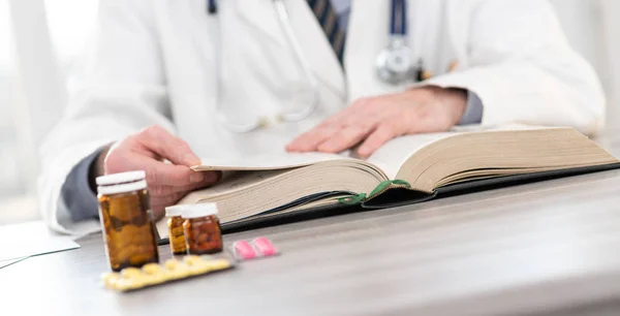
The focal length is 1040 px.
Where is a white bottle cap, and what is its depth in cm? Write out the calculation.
Pixel: (120, 178)
Endpoints: (96, 181), (146, 175)
Apparent size = sqrt((146 - 96)^2 + (181 - 175)^2) = 50 px
Real size: about 3.5 cm
Distance from the camera = focal length * real size / apparent size = 1040 * 3.5 / 50 = 72.8 cm
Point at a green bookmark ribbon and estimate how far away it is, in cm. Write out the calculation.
Pixel: (373, 193)
Endpoints: (341, 202), (405, 181)
Apparent size = sqrt((405 - 341)^2 + (202 - 181)^2) = 67 px
Real size: about 5.6 cm
Distance from the camera = focal length * real size / apparent size = 1040 * 5.6 / 67 = 86.9 cm
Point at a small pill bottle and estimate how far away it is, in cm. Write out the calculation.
Pixel: (126, 220)
Endpoints: (119, 174), (134, 266)
Apparent size = sqrt((134 - 119)^2 + (266 - 174)^2) = 93 px
Real size: about 6.7 cm
Distance from the camera = focal length * real size / apparent size = 1040 * 6.7 / 93 = 74.9 cm
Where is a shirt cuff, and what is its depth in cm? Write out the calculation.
Pixel: (81, 191)
Endpoints: (78, 221), (84, 158)
Apparent size = sqrt((84 - 78)^2 + (221 - 158)^2) = 63 px
Real size: about 6.3 cm
Distance from the camera = focal length * real size / apparent size = 1040 * 6.3 / 63 = 104.0 cm
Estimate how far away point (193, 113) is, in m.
1.39
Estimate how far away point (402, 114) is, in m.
1.08
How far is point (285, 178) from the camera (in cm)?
85.8
